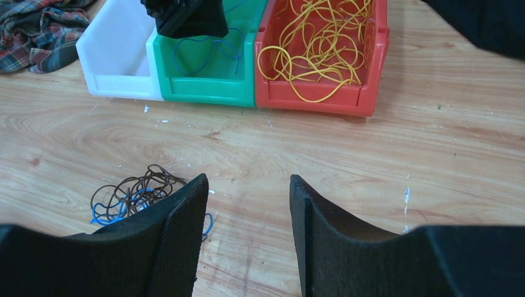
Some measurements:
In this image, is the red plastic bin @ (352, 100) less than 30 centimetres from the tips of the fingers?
yes
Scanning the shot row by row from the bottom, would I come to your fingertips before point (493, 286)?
no
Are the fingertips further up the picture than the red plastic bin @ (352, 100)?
no
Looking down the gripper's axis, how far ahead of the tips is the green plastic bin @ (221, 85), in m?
0.162
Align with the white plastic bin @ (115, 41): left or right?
left
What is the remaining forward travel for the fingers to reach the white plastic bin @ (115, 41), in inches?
11.0
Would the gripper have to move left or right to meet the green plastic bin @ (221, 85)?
left
